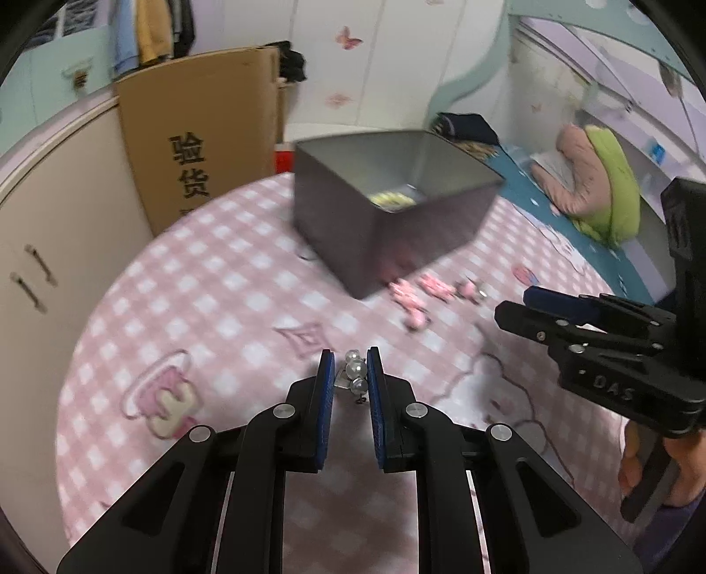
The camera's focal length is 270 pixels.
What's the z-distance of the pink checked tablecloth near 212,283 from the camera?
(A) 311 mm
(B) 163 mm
B
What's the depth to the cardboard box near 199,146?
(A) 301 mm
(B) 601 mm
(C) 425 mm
B
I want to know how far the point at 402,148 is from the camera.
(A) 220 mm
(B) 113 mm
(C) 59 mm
A
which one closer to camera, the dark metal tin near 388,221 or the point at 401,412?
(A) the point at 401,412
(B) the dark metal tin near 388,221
A
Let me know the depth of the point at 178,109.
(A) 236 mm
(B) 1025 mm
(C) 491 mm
C
